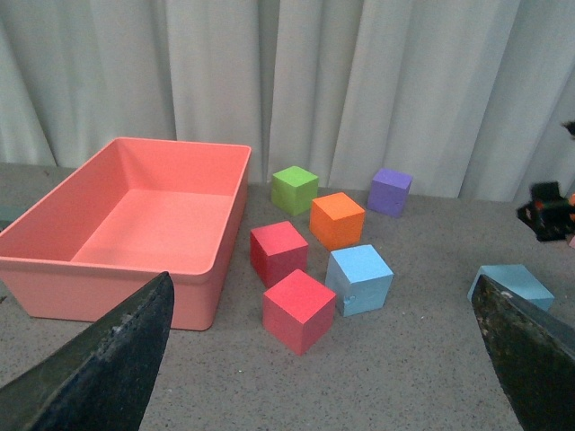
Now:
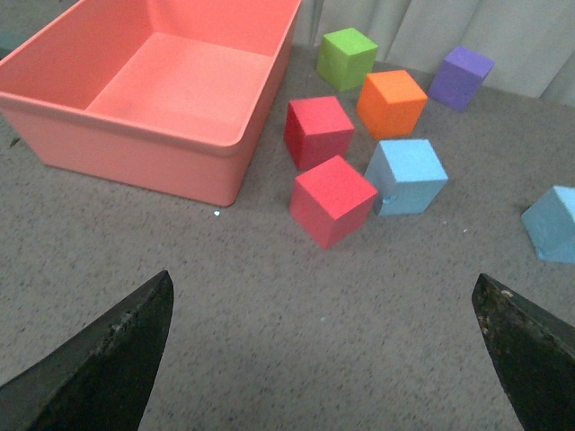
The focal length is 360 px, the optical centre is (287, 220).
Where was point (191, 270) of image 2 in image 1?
[177, 397]
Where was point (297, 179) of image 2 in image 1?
[266, 294]
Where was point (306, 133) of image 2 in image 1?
[268, 254]
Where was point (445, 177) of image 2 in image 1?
[390, 273]
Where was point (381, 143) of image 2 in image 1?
[332, 253]
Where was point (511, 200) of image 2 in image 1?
[456, 284]
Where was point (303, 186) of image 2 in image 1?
[271, 300]
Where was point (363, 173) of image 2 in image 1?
[324, 281]
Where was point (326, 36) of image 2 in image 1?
[275, 174]
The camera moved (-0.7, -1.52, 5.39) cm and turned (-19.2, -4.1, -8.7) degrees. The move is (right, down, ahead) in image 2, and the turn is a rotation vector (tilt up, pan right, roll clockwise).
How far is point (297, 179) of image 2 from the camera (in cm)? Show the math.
Match in image 1: (266, 294)
Lens distortion: small
With the camera's turn undone = (266, 294) rotated by (19.2, 4.1, 8.7) degrees = (290, 170)
Shift in y = 170 − 179 = -9 px, too small to triangulate
Depth ≈ 34.5 cm
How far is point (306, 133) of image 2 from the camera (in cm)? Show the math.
Match in image 1: (268, 254)
Lens distortion: small
With the camera's turn undone = (268, 254) rotated by (19.2, 4.1, 8.7) degrees = (298, 131)
Shift in x = 298 − 306 = -8 px, too small to triangulate
Depth ≈ 38.4 cm
